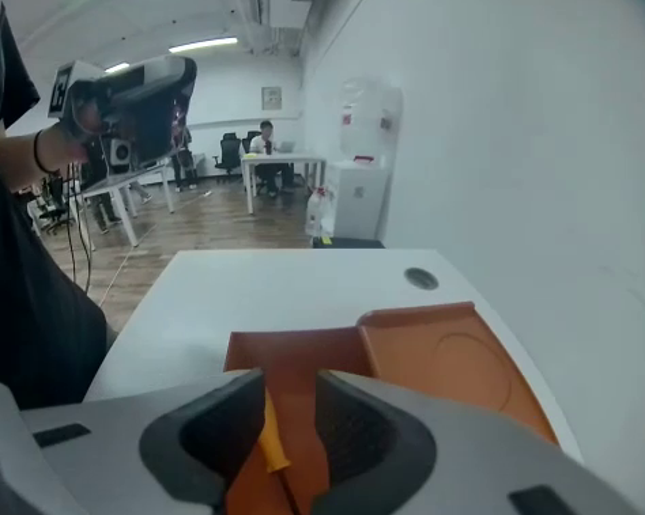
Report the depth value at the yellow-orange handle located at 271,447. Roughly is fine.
About 5 inches.

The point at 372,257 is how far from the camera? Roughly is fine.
About 17 inches.

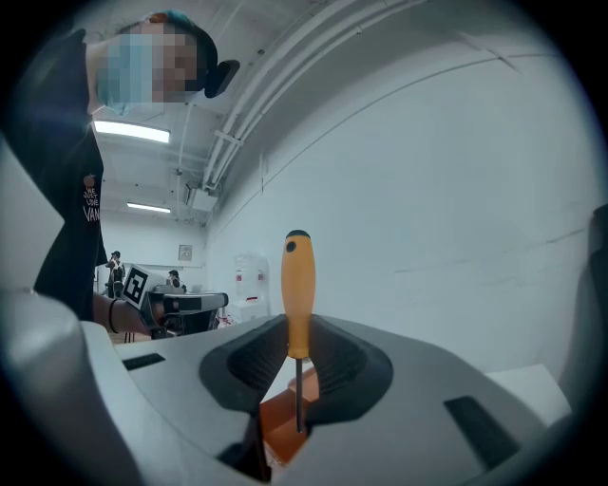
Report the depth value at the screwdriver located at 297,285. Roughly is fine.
About 4 inches.

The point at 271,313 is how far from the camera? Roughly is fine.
About 49 inches.

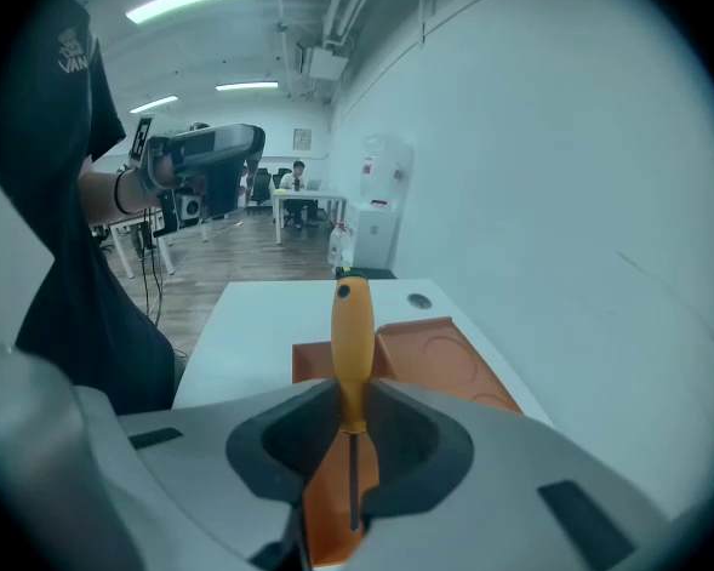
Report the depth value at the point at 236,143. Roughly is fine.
About 5 inches.

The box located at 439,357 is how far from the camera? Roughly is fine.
About 9 inches.

